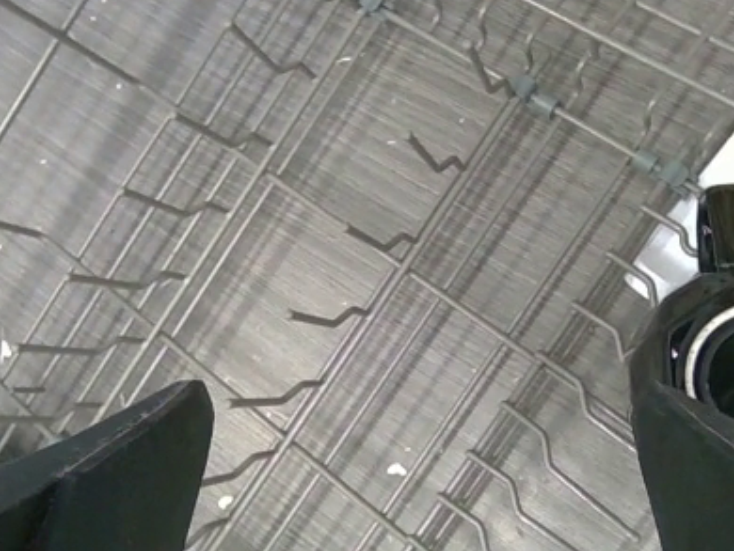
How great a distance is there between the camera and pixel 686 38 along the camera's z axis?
1.242 ft

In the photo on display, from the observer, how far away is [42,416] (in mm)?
477

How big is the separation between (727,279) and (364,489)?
24.1 cm

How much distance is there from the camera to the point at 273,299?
44.0 centimetres

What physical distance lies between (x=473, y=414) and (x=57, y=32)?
0.956 feet

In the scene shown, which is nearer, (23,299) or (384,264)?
(384,264)

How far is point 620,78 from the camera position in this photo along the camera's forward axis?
15.30 inches

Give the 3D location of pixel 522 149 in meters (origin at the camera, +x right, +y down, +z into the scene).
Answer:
(0.085, -0.069, 0.402)

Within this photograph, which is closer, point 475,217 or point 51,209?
point 475,217

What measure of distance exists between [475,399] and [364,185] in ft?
0.454

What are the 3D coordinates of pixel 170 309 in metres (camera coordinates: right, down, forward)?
(-0.119, 0.021, 0.463)

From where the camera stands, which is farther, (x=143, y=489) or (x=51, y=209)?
(x=51, y=209)

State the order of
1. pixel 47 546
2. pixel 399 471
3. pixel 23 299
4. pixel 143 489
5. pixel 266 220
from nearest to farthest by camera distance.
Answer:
pixel 47 546
pixel 143 489
pixel 399 471
pixel 266 220
pixel 23 299

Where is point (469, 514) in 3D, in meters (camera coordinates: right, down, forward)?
(0.053, 0.124, 0.375)

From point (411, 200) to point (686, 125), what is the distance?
0.496 feet

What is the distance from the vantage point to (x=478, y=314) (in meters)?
0.392

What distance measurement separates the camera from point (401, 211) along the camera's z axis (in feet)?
1.380

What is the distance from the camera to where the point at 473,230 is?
0.404 metres

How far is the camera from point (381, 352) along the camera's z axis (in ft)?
1.353

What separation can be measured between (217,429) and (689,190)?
0.955 feet

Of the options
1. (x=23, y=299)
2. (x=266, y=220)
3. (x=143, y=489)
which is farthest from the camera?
(x=23, y=299)

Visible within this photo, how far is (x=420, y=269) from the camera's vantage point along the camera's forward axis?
16.22 inches

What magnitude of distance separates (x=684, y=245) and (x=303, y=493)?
0.242m
